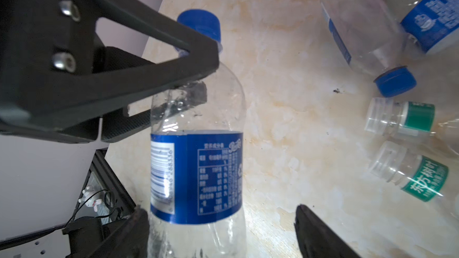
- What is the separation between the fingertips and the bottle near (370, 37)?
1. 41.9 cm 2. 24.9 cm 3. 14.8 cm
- 2
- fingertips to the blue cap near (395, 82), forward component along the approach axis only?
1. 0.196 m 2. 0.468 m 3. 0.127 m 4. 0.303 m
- 3
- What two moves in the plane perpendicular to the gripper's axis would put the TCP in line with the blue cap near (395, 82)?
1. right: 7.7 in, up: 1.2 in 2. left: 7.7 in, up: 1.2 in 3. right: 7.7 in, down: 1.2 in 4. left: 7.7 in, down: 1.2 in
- 1
